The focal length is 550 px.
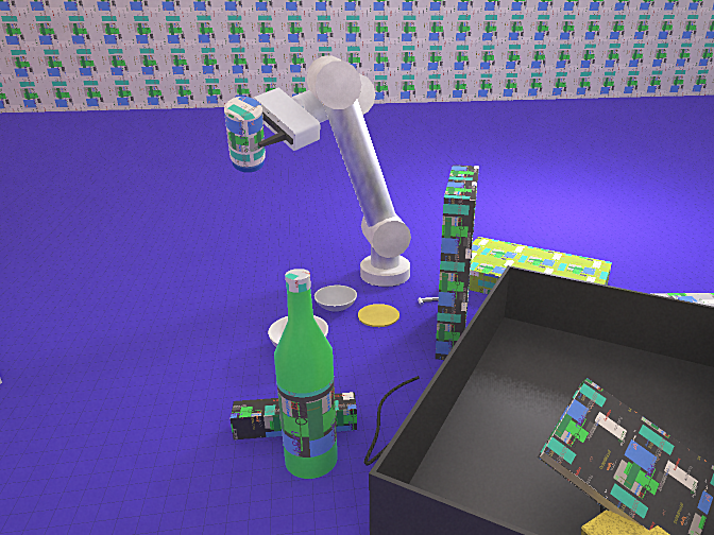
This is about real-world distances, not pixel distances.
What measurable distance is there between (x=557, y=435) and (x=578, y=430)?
0.102 feet

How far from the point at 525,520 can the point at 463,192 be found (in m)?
0.491

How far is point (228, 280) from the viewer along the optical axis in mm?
1314

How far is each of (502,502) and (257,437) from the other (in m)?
0.368

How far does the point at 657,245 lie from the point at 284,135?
3.410 ft

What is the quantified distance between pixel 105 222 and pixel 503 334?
48.16 inches

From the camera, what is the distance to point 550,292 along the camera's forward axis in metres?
1.060

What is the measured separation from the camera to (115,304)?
122.5cm

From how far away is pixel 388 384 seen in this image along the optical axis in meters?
0.950

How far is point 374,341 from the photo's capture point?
107.1 centimetres

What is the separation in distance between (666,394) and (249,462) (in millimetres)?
688

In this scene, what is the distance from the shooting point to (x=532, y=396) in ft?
2.973

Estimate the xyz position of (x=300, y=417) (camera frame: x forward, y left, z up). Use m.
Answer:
(0.721, 0.074, -0.196)

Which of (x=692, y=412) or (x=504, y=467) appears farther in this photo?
(x=692, y=412)

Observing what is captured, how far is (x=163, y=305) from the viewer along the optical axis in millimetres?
1216

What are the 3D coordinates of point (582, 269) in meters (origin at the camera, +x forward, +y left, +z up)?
(1.217, -0.511, -0.003)

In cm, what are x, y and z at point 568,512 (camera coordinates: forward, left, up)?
(70.0, -27.6, -31.8)

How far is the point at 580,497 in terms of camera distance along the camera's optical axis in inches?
28.37

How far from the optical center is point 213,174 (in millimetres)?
2099
